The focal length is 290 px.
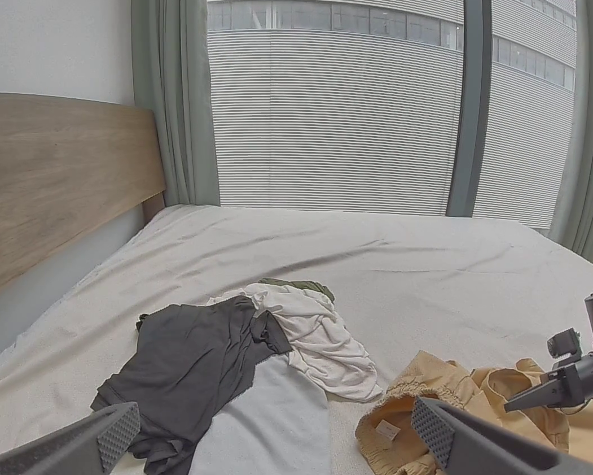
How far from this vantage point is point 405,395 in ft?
1.00

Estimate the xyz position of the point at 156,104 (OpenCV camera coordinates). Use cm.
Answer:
(-63.0, -62.0, 119.4)

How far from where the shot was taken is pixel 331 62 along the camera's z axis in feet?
4.49

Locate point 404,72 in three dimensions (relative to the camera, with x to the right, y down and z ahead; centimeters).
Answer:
(57.6, -87.1, 140.5)

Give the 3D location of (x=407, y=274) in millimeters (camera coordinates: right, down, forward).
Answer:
(312, 101, 795)

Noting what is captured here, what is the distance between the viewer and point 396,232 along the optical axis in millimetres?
1157

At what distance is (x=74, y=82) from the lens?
28.32 inches

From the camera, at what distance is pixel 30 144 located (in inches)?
19.57

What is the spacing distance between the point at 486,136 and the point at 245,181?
134.3 centimetres

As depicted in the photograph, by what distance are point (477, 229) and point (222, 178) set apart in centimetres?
128.0

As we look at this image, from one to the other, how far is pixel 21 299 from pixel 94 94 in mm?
753

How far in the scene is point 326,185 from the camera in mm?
1547

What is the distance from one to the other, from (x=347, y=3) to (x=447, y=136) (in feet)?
2.91

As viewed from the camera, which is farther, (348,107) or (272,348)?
(348,107)

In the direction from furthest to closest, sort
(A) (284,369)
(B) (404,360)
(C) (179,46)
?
(C) (179,46)
(B) (404,360)
(A) (284,369)

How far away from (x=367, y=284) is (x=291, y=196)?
0.90 meters

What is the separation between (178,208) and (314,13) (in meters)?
1.18

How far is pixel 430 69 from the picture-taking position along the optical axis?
1.41 meters

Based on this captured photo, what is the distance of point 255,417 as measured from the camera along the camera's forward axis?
1.095ft

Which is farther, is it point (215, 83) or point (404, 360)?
point (215, 83)

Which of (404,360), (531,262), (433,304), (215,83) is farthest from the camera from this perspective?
(215,83)

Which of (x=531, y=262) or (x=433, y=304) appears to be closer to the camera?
(x=433, y=304)

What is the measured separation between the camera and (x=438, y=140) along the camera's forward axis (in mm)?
1533
